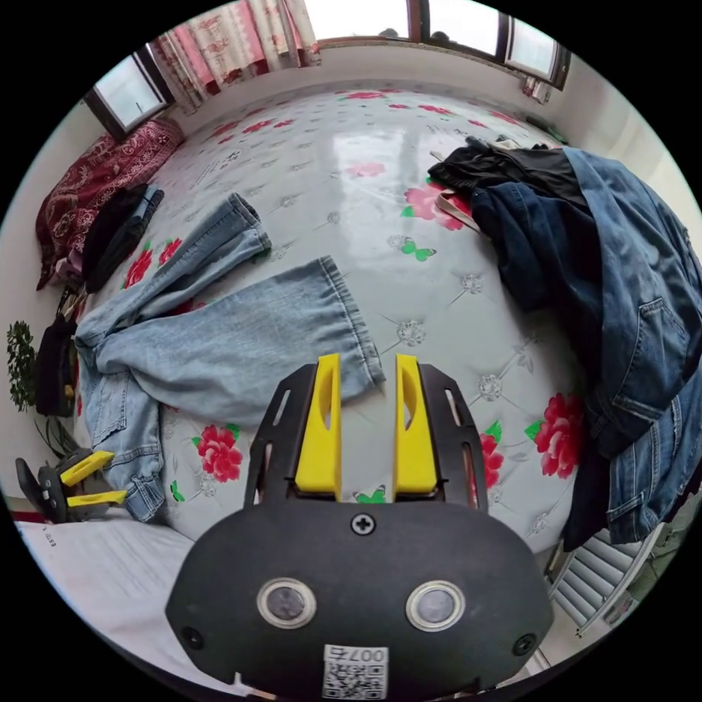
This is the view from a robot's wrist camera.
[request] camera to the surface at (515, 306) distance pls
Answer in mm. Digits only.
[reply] 279
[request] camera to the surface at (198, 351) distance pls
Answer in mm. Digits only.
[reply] 294
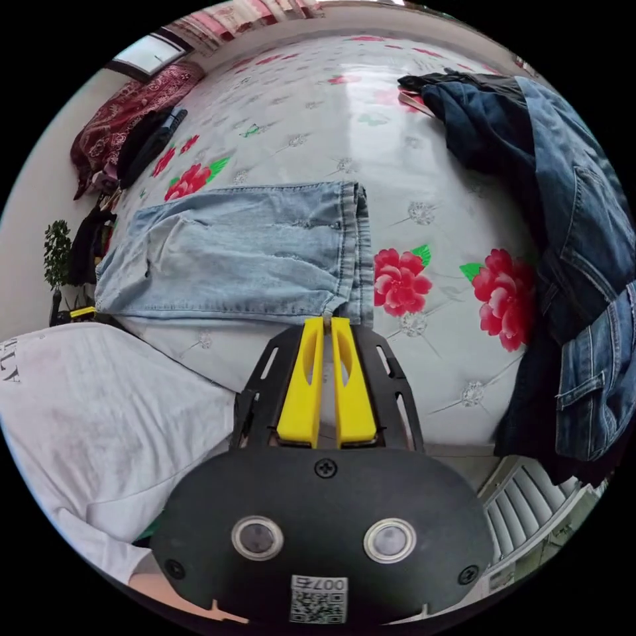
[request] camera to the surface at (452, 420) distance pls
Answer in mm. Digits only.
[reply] 204
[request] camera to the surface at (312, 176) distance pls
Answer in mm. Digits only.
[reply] 251
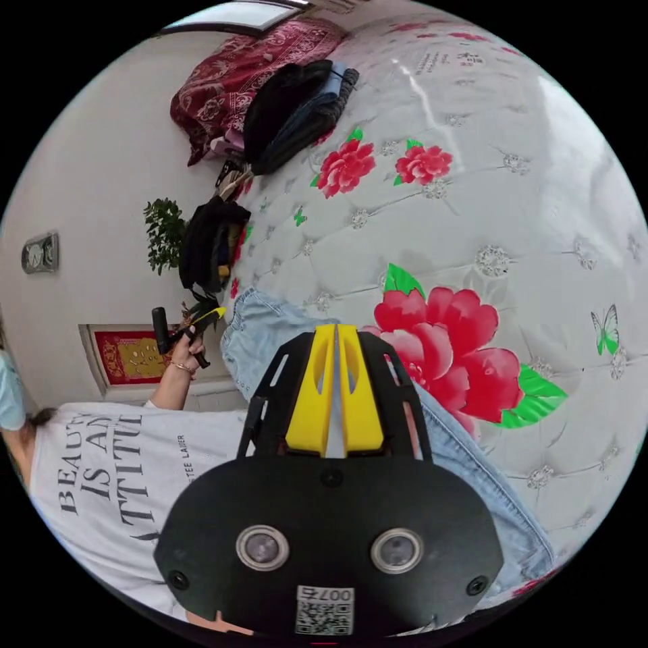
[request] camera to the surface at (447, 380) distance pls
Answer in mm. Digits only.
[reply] 199
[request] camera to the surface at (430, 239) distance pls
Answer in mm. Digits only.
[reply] 216
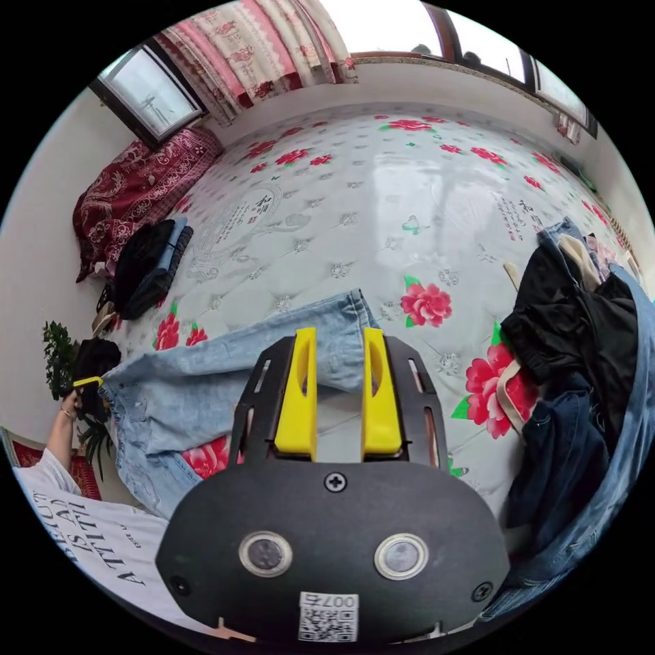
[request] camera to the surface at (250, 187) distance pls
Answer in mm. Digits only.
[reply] 623
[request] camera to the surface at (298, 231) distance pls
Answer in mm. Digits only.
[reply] 447
